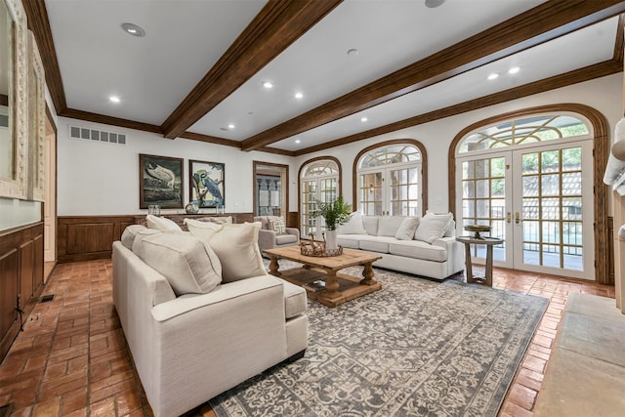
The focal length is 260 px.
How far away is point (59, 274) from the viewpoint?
3.91 m

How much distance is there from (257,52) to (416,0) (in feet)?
4.99

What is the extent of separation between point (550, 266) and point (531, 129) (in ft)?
6.80

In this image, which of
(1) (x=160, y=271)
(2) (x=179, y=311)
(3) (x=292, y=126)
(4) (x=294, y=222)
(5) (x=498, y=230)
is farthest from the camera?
(4) (x=294, y=222)

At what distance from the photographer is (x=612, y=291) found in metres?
3.11

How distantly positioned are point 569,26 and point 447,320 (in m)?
2.85

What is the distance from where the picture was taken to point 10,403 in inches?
54.9

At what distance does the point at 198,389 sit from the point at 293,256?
6.71ft

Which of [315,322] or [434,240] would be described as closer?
[315,322]

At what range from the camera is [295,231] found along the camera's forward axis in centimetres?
583

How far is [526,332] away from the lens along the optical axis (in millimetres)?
2150

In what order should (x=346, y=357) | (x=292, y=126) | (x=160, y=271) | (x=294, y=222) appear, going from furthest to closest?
(x=294, y=222) → (x=292, y=126) → (x=346, y=357) → (x=160, y=271)

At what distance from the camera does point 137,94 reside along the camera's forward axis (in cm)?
412

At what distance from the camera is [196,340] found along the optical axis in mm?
1291

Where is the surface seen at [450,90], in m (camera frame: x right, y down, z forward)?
(2.12, -1.81, 4.03)

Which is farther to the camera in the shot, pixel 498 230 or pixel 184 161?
pixel 184 161

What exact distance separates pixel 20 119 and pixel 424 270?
4.43 meters

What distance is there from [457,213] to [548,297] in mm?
2022

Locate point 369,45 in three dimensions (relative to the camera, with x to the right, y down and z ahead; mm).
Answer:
(623, -1778, 2863)

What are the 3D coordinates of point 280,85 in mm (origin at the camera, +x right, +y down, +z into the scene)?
(-461, -1787, 3814)

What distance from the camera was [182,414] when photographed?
50.1 inches

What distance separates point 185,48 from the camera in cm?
294

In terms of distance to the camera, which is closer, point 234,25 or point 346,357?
point 346,357
